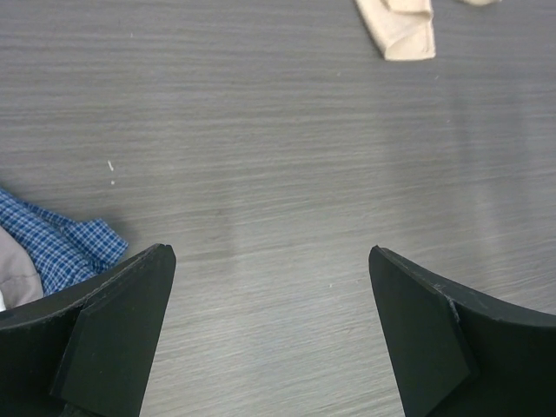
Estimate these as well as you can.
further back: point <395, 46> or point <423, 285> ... point <395, 46>
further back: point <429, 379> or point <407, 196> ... point <407, 196>
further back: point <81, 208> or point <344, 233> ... point <344, 233>
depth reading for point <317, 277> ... 40 centimeters
